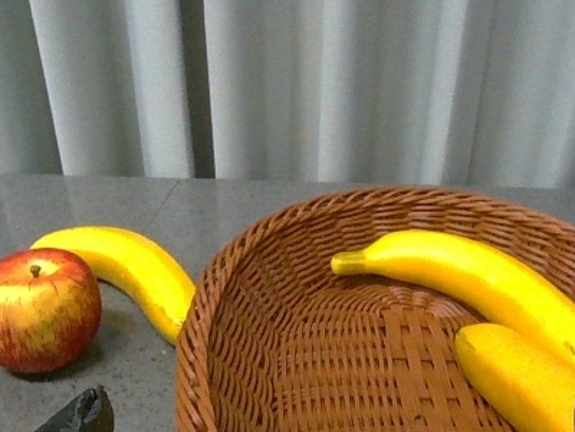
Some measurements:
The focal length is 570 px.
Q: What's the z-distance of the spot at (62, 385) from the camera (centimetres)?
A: 33.0 cm
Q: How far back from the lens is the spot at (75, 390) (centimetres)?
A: 32.6 cm
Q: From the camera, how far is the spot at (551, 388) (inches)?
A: 10.5 in
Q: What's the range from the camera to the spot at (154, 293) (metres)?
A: 0.371 m
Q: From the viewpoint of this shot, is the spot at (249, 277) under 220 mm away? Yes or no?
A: No
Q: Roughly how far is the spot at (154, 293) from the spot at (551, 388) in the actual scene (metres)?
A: 0.239 m
